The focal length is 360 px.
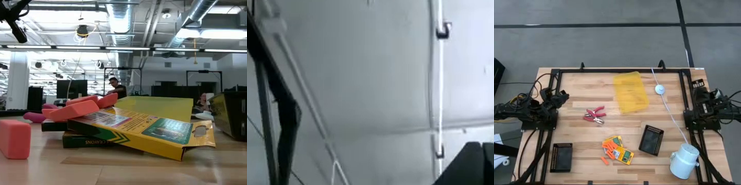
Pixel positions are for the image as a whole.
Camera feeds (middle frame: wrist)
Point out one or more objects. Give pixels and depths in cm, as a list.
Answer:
- ceiling (473, 95): 272.3 cm

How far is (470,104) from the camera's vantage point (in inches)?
111.06

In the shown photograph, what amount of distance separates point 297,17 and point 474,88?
1345mm

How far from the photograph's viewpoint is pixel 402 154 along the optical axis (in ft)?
11.590

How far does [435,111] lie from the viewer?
2920mm

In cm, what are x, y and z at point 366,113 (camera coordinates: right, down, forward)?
(-1.9, 17.7, 302.8)

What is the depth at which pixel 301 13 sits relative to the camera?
2.195 meters

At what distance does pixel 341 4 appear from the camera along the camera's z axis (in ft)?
6.932

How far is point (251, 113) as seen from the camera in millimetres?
2766

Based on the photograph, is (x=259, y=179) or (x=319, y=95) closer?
(x=319, y=95)

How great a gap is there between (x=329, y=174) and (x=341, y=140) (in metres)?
0.717

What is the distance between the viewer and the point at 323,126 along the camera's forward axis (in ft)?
10.381

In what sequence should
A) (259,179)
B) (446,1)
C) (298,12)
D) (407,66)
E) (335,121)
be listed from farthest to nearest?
(259,179) > (335,121) > (407,66) > (298,12) > (446,1)

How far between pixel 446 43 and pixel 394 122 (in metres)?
1.035

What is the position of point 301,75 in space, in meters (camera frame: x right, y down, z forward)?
(-0.458, -0.118, 2.642)

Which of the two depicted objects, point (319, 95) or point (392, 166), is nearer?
point (319, 95)

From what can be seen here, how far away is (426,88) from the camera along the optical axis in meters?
2.698

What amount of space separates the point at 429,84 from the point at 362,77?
0.490m
